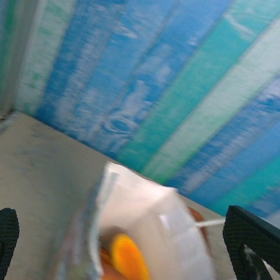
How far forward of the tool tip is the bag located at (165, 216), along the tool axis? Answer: About 0.190m, forward only.
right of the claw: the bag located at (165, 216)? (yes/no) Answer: yes
